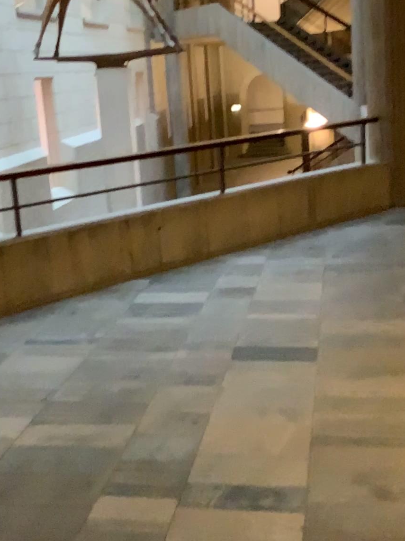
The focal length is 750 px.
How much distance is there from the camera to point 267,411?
342 cm

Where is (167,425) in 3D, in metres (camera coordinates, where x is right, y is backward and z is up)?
(-0.15, -3.35, -0.67)

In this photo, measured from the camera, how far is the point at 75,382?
3.84 meters

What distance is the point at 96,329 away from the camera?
4594 millimetres

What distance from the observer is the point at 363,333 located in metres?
4.23

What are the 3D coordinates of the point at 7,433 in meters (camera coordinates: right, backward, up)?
(-0.85, -3.38, -0.71)

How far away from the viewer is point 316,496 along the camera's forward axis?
2.75 m

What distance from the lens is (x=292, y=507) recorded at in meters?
2.70

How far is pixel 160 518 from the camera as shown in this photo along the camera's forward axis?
268cm

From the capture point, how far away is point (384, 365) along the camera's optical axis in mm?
3807

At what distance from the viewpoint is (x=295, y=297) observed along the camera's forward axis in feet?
16.1
